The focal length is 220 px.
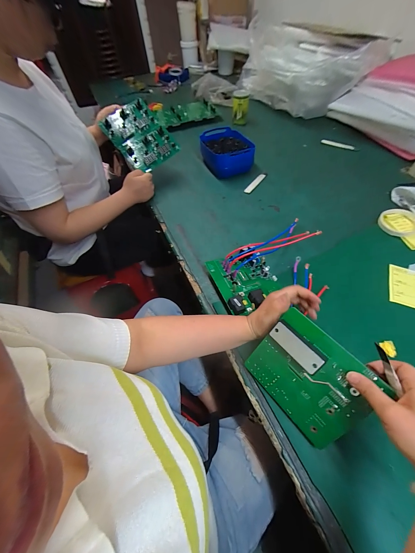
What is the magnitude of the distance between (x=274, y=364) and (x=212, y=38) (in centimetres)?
221.9

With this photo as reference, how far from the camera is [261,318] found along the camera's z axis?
36.6 centimetres

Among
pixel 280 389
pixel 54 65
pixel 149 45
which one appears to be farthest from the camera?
pixel 149 45

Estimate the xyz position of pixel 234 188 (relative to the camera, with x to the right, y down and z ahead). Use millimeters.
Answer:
(90, -292, 729)

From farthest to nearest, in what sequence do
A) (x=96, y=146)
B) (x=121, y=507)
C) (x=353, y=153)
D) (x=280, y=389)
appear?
(x=353, y=153), (x=96, y=146), (x=280, y=389), (x=121, y=507)

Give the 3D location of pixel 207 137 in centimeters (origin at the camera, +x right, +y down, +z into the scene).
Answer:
(-0.2, -51.2, 80.7)

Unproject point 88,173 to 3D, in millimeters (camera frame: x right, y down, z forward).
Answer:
(-342, -296, 627)

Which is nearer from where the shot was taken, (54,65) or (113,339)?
(113,339)

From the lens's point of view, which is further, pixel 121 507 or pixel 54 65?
pixel 54 65

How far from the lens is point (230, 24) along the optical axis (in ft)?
4.694

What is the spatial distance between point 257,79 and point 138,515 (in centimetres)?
153.1

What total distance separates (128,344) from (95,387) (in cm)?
9.6

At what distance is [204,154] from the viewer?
770 millimetres

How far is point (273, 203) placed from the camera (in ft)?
2.207

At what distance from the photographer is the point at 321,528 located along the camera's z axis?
28.6 cm

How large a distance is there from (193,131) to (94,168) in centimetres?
54.9

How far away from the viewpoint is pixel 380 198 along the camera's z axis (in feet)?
2.095

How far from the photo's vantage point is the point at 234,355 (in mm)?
418

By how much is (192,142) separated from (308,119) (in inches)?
19.88

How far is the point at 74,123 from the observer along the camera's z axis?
1.985ft

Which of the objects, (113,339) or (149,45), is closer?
(113,339)

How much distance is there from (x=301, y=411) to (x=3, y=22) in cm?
85.1

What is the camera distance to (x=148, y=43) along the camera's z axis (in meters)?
1.731
